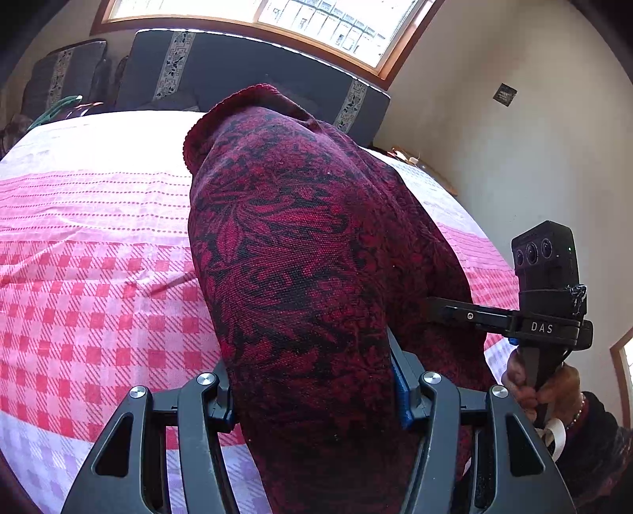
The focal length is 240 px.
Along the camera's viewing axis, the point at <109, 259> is 15.2 cm out.
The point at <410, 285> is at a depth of 16.3 cm.
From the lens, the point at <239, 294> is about 8.4 cm away.
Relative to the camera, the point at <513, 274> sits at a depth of 60.9 cm.
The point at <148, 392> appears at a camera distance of 6.7 cm.
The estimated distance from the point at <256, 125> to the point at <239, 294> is 10.7 cm.
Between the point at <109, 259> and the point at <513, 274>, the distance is 94.0 cm.
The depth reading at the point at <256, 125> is 12.8 cm.
